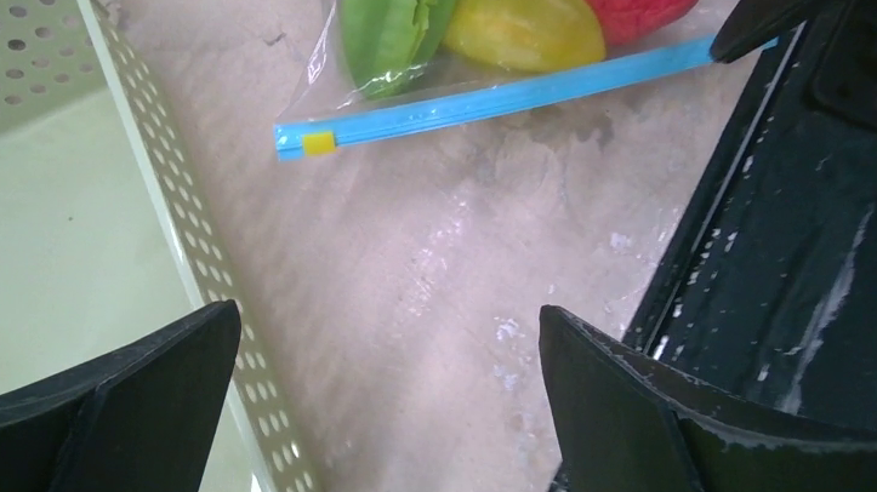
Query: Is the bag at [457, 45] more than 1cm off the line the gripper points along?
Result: Yes
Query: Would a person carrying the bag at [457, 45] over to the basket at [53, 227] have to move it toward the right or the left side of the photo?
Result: Left
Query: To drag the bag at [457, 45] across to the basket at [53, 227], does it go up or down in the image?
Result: Down
